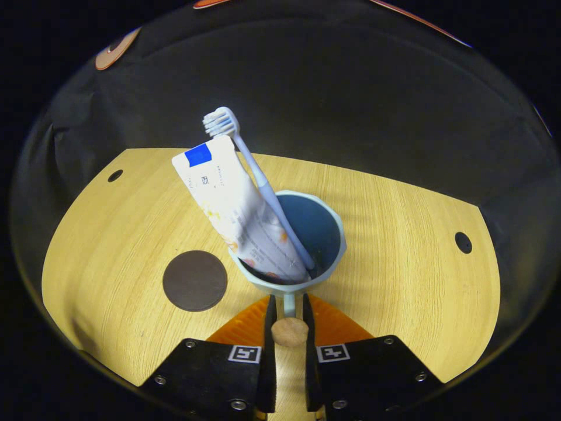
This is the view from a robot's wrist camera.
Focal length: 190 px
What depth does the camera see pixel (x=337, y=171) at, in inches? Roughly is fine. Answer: 14
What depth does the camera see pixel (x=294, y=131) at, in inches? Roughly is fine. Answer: 13
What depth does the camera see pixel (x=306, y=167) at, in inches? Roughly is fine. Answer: 14
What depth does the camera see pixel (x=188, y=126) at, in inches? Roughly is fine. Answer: 14
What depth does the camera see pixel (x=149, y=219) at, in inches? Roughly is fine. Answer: 12
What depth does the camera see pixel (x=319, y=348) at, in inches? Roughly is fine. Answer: 2
